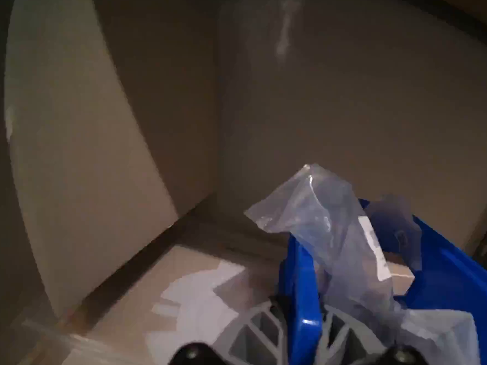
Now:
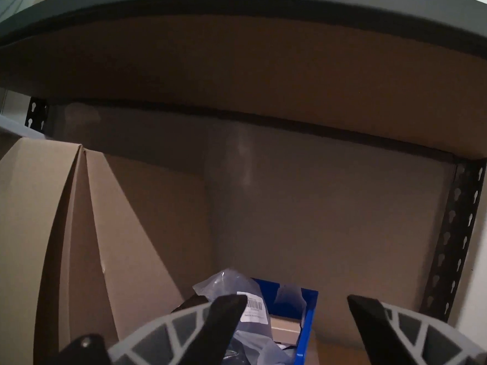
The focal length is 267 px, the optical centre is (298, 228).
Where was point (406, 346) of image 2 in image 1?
on the gripper
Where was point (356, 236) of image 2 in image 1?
[418, 154]
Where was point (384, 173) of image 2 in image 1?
[473, 76]
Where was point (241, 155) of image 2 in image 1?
[273, 6]
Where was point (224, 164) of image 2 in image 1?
[244, 16]
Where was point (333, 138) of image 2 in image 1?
[417, 7]
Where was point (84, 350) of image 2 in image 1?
on the gripper
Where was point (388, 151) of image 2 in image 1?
[483, 47]
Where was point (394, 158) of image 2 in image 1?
out of view
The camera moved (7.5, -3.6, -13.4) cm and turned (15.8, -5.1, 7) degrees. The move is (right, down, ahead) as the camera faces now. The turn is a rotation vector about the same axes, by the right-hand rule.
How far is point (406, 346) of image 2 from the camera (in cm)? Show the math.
Match in image 1: it moves with the camera, so can't triangulate
Estimated depth ~ 7.6 cm
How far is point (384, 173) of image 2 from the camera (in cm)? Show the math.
Match in image 1: (473, 76)
Lens distortion: too large to triangulate
Estimated depth ~ 45.1 cm
